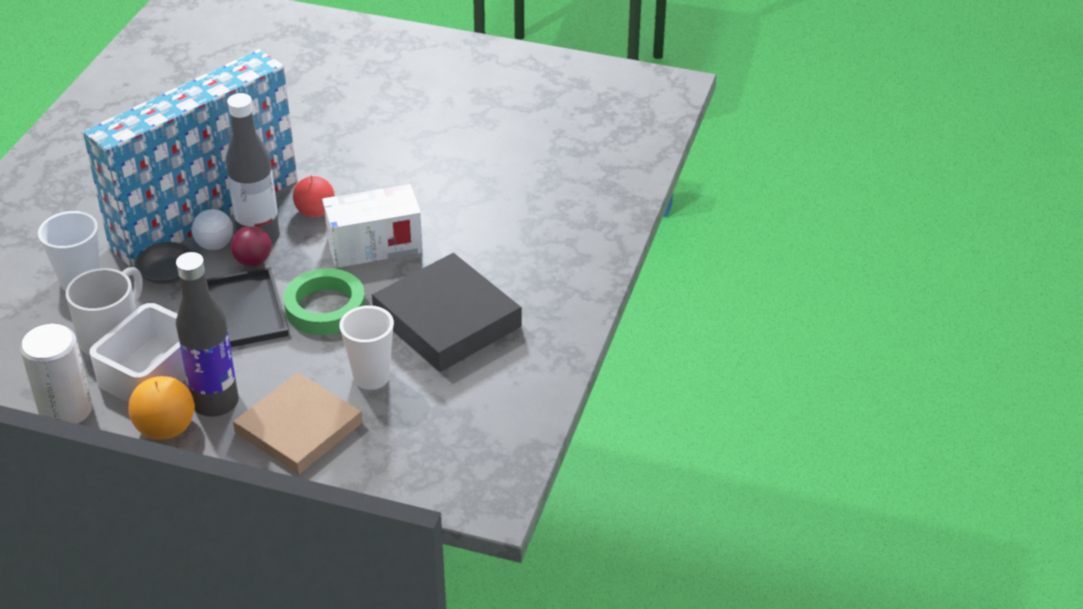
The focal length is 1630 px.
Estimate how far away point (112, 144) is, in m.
2.137
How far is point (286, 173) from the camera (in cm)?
238.7
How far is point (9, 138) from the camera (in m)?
4.045
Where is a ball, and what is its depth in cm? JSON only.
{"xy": [250, 246], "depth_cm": 222.7}
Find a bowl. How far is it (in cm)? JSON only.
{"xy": [161, 261], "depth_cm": 226.7}
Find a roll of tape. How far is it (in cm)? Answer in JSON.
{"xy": [315, 284], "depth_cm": 222.0}
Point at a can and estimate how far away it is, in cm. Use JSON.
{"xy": [56, 373], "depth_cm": 196.8}
